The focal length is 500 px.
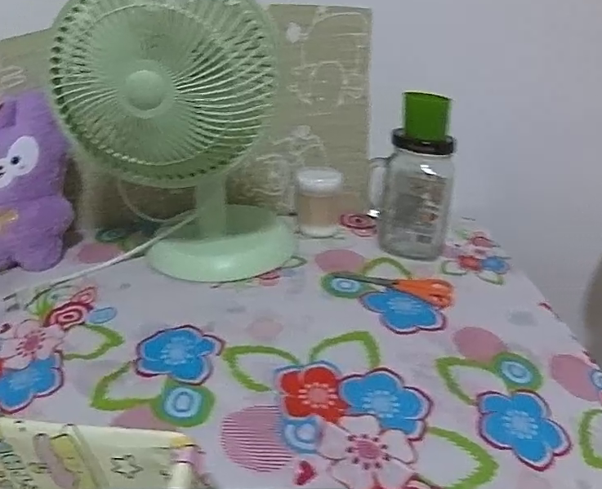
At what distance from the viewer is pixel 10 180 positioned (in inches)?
20.37

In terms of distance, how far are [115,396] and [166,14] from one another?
313 mm

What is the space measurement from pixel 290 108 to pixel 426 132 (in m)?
0.189

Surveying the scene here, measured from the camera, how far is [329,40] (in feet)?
1.976

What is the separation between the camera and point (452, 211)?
71.8 cm

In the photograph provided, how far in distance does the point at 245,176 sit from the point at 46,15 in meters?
0.341

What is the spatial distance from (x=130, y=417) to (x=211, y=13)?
32.4 cm

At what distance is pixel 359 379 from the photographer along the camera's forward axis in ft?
1.268

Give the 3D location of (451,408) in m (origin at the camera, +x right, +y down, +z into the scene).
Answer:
(0.118, 0.118, 0.358)

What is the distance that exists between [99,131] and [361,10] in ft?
1.184

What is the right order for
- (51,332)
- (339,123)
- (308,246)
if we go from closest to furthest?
(51,332) → (308,246) → (339,123)

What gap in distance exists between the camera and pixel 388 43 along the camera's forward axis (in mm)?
611

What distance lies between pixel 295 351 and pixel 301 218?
9.54 inches

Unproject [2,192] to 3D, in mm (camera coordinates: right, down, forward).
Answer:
(-340, -80, 516)

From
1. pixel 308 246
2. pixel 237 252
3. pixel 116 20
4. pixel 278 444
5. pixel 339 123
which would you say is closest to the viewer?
pixel 278 444

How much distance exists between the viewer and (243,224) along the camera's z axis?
0.599 meters

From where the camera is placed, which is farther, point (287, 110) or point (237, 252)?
point (287, 110)

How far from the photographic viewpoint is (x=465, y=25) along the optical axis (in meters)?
0.606

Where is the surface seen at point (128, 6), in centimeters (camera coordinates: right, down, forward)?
(-12.9, -20.7, 37.0)

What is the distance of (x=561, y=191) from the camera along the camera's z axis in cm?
72.2

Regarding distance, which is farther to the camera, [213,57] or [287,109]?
[287,109]

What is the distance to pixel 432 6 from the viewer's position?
23.33 inches

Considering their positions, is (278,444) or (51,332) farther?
(51,332)
